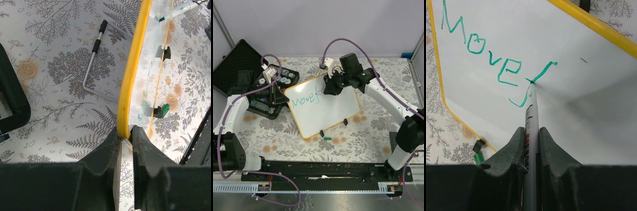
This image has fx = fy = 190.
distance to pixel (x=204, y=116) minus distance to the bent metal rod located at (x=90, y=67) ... 5.2 in
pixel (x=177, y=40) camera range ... 19.0 in
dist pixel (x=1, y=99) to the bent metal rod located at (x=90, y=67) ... 5.9 in
